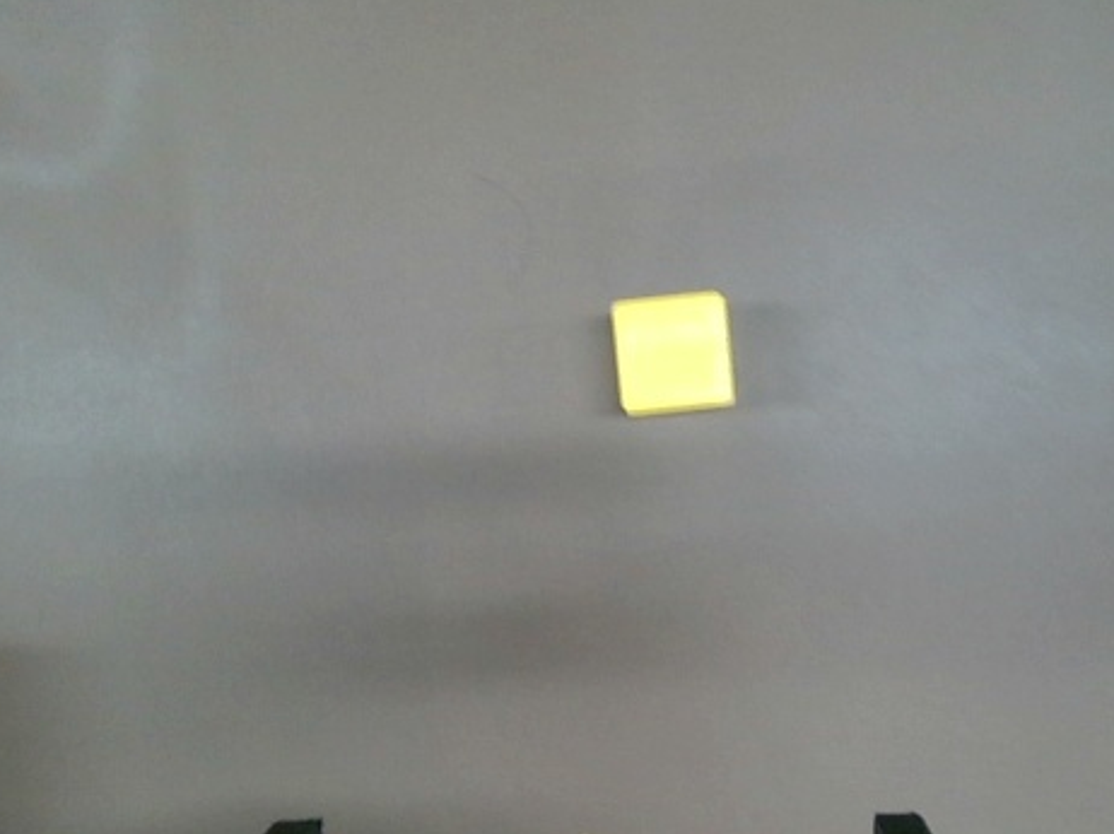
How far should the jaws open to grab the yellow block near (669, 338)? No need to be exact. Spell it out.
Five centimetres

